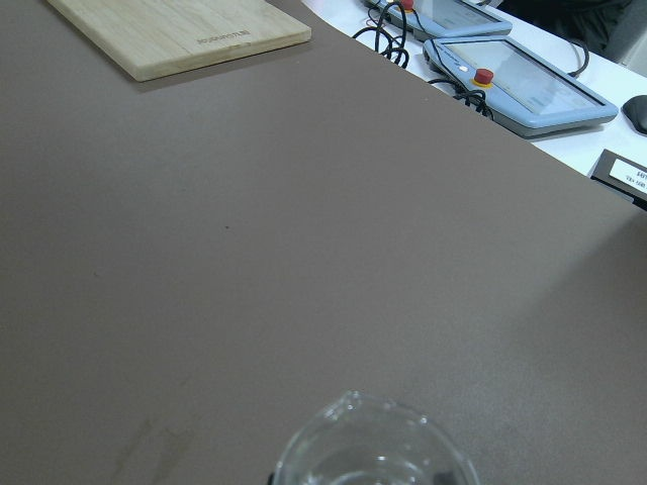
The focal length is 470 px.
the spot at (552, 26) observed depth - 1238 mm.
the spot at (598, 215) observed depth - 439 mm.
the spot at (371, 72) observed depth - 575 mm.
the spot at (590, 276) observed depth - 379 mm.
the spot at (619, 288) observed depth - 374 mm.
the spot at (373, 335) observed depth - 307 mm.
